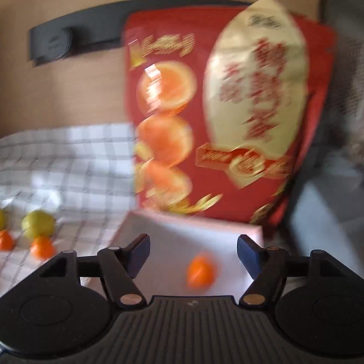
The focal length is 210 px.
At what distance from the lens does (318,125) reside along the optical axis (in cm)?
26.0

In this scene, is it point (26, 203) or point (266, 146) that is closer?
point (266, 146)

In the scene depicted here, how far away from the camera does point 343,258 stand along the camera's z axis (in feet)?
0.568

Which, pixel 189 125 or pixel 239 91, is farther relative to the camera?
pixel 189 125

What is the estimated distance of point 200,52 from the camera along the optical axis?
20.6cm

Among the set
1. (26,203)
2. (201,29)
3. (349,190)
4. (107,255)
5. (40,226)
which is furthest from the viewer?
(26,203)

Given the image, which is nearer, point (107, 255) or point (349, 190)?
point (107, 255)

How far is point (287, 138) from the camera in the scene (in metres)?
0.222

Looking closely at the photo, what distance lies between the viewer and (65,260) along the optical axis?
2.95 inches

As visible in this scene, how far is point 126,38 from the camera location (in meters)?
0.230

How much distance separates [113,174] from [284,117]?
32.4 centimetres

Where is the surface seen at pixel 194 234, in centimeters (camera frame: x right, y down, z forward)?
(1.8, 7.7, 30.1)

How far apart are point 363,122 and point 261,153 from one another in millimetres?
197

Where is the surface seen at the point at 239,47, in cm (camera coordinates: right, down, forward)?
(6.2, -15.0, 19.0)

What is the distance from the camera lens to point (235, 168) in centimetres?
25.3

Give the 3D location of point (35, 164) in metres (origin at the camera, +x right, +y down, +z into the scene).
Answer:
(-0.318, -0.041, 0.370)

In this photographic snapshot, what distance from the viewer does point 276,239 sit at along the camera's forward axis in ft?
1.093

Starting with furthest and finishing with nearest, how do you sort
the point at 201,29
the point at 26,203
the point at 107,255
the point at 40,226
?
the point at 26,203 → the point at 40,226 → the point at 201,29 → the point at 107,255

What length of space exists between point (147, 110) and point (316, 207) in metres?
0.268

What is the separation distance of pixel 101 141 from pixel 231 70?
0.274 metres

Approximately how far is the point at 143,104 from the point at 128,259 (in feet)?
0.707

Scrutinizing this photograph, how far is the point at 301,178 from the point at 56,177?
1.456ft

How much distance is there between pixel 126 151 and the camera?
0.382 m
